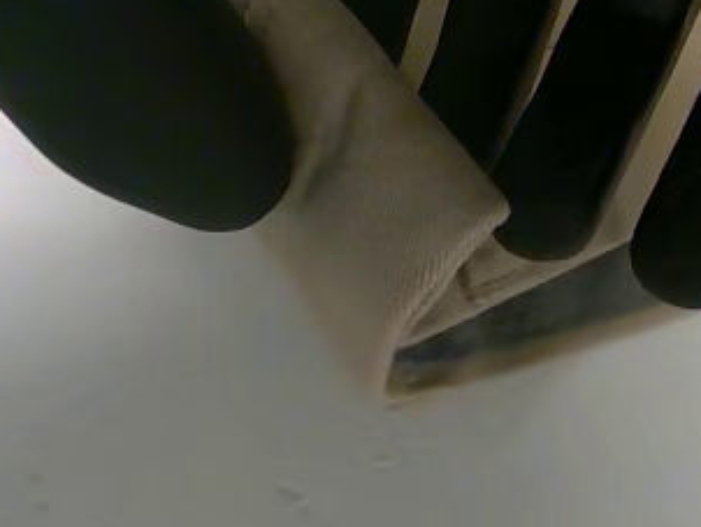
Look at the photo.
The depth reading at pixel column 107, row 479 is 18.4 cm.
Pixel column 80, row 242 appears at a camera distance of 19.3 cm.
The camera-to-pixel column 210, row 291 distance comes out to 19.2 cm.
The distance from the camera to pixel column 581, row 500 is 18.6 cm.
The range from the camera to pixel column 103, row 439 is 18.5 cm.
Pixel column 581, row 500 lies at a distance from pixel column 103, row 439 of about 9.8 cm.
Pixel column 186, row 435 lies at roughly 18.6 cm from the camera.
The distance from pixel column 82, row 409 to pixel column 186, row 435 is 2.1 cm.
